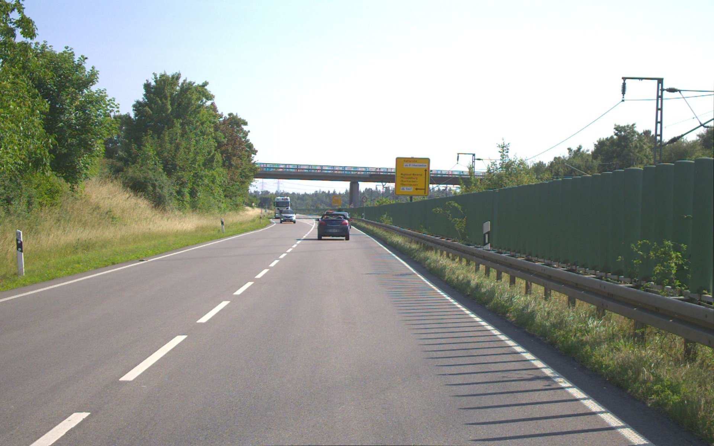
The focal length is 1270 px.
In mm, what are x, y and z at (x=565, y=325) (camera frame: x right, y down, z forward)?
(2622, 1321, 15839)

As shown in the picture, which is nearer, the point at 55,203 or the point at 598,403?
the point at 598,403

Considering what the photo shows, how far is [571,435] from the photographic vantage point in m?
8.72

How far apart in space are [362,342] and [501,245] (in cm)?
1093

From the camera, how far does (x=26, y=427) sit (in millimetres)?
9197

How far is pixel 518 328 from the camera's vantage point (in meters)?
16.8

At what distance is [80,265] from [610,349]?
2141cm

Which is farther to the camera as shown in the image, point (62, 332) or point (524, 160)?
point (524, 160)

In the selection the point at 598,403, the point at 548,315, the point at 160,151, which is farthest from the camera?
the point at 160,151

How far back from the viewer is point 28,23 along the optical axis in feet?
136

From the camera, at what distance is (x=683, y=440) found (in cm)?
857

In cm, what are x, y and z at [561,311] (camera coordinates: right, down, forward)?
(292, 131, 1799)

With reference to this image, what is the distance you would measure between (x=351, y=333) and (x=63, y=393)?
5939mm

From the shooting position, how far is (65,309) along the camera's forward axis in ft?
66.1

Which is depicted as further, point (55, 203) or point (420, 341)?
point (55, 203)

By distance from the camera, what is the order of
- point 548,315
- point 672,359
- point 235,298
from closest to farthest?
1. point 672,359
2. point 548,315
3. point 235,298

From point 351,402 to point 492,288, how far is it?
14.4 meters

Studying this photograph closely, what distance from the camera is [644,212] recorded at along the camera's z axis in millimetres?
13909

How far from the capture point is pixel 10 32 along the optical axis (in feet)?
137

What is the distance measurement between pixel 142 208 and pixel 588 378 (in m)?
57.5

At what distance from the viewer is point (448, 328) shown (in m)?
16.9

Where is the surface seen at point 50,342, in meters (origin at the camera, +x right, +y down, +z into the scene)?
(-3.58, 1.46, 15.00)

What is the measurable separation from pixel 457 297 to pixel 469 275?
6.77 m
